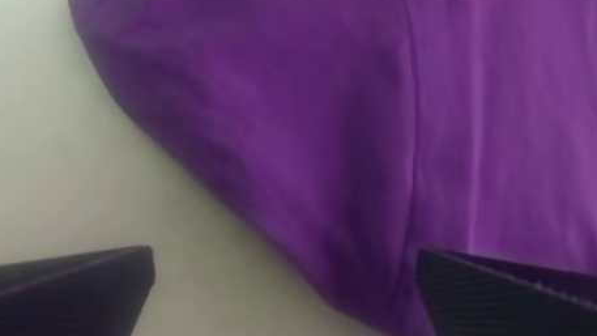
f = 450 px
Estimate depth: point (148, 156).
151mm

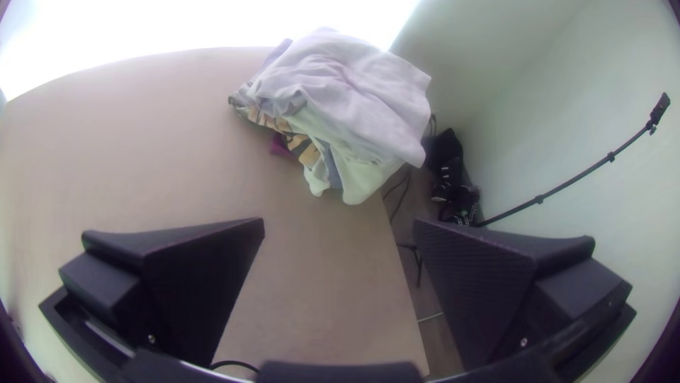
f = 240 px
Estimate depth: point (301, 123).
358mm

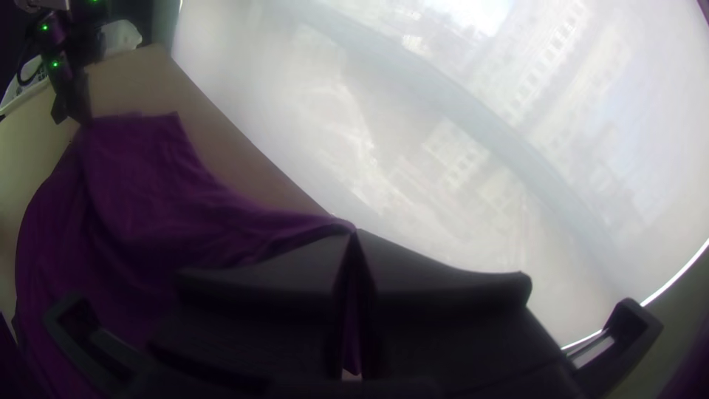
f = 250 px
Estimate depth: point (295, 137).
679mm

